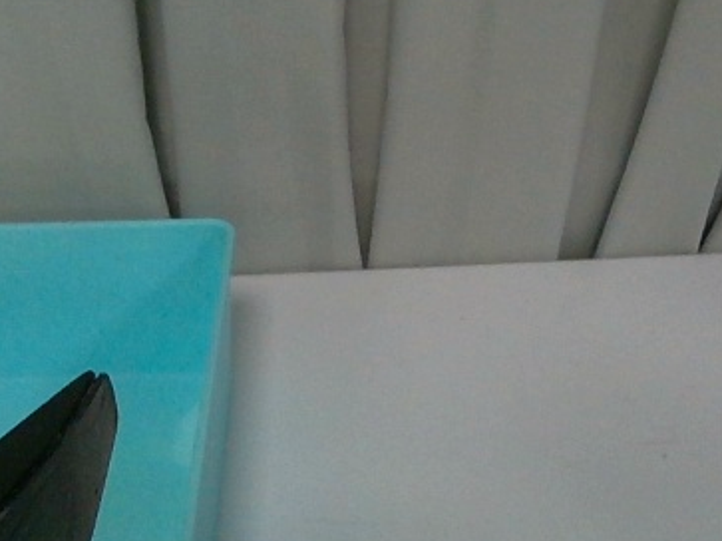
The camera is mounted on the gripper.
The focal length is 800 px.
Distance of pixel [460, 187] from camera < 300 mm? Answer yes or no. no
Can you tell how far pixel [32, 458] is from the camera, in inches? approx. 3 in
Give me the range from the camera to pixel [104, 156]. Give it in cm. approx. 47 cm
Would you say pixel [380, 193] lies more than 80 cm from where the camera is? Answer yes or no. no
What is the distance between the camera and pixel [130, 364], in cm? approx. 46 cm
